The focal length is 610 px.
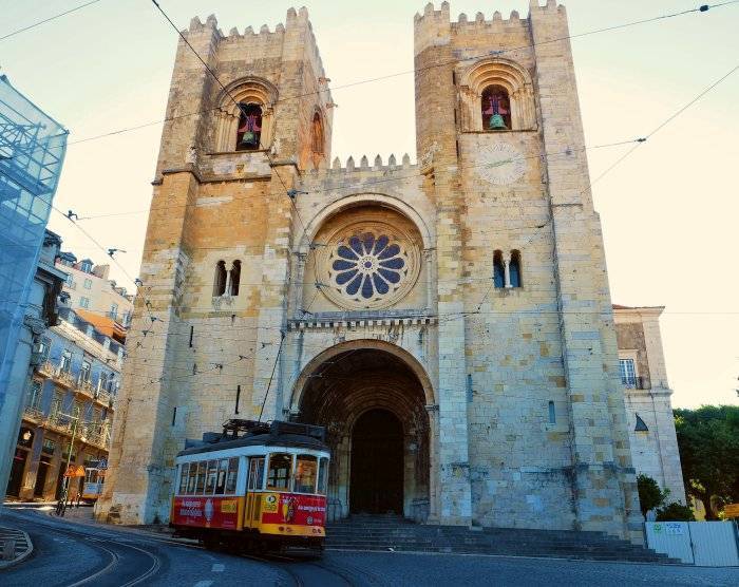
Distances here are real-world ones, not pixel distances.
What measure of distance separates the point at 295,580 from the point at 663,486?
20.4 meters

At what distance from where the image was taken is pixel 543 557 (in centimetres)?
1248

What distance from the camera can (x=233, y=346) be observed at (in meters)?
18.3

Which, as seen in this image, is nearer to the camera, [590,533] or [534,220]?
[590,533]

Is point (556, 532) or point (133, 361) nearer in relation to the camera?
point (556, 532)

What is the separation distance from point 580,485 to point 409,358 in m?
5.42

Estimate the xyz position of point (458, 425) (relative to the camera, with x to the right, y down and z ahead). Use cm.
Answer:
(228, 338, 1566)

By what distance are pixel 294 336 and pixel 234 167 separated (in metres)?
6.68

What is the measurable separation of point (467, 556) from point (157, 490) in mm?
9165

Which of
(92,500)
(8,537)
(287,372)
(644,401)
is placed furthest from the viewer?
(92,500)

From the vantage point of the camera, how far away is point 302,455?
1128cm

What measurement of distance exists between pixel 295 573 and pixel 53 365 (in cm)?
2654

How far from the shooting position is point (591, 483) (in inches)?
583

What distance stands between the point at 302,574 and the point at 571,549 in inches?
284

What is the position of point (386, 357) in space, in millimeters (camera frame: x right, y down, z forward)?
(526, 1930, 18547)

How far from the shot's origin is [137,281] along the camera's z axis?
18156 millimetres

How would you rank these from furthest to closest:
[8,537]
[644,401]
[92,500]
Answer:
[92,500] > [644,401] > [8,537]

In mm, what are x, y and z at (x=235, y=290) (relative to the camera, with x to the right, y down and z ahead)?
(-4253, -84, 19547)

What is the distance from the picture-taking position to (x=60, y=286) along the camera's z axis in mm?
13133

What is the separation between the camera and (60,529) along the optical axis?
47.1 ft

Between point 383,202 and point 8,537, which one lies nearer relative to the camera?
point 8,537

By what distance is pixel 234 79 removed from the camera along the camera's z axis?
22.2 metres

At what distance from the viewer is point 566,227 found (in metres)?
17.5
